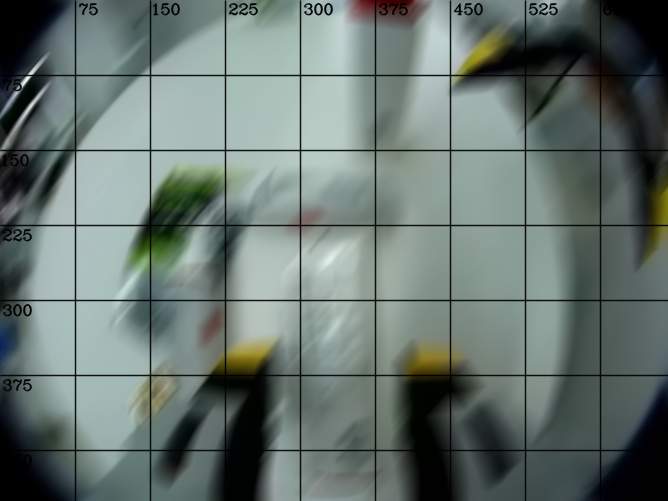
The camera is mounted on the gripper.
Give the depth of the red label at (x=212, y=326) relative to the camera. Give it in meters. Somewhere near 0.12 m.
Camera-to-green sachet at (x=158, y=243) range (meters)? 0.16 m or so.
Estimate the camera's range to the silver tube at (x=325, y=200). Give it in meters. It's about 0.14 m away.
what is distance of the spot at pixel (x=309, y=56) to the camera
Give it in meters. Around 0.27 m.
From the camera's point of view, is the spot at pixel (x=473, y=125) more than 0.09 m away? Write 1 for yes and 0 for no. 1
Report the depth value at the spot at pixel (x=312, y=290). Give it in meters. Around 0.13 m.
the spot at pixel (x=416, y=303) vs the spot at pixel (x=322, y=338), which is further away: Farther: the spot at pixel (x=416, y=303)
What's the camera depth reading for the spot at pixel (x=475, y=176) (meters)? Estimated at 0.17 m.
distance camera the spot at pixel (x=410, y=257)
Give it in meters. 0.15 m.
